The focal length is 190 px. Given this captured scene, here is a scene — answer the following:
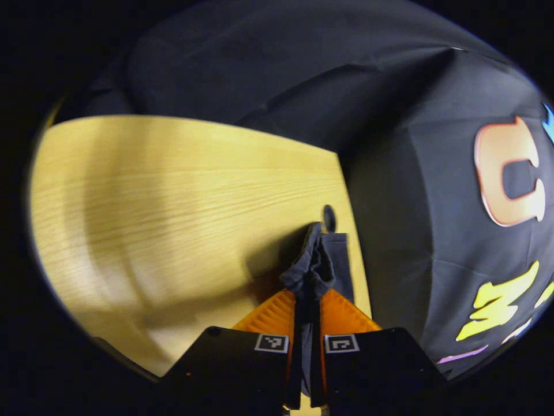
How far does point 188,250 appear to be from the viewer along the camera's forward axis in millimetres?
117

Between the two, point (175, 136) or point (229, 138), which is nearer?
point (175, 136)

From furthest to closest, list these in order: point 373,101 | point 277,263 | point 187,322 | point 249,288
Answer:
1. point 373,101
2. point 277,263
3. point 249,288
4. point 187,322

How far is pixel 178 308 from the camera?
9.5 centimetres

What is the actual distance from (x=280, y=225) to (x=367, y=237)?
1.023 ft

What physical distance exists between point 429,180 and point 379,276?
30.8 cm

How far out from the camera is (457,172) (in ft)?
0.82

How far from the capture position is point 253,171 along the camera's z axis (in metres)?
0.19

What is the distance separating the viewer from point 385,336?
0.05 meters

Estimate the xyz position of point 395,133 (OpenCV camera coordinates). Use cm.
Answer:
(25.7, -19.6, 32.1)

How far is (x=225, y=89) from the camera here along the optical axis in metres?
0.39

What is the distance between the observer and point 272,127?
0.53m

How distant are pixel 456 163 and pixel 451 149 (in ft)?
0.12

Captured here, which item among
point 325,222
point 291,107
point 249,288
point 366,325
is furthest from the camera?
point 291,107

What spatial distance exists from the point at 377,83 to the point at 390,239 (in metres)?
0.46

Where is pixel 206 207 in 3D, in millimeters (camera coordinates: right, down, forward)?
(-55, -1, 136)

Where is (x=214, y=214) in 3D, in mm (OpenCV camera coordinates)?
(-50, 5, 141)

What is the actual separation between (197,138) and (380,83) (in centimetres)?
45.6

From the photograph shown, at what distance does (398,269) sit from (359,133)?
1.328ft

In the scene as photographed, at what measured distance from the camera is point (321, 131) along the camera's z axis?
447mm

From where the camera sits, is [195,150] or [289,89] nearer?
[195,150]

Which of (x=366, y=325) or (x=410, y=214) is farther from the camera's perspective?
(x=410, y=214)

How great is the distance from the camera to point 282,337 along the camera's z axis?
2.55 inches
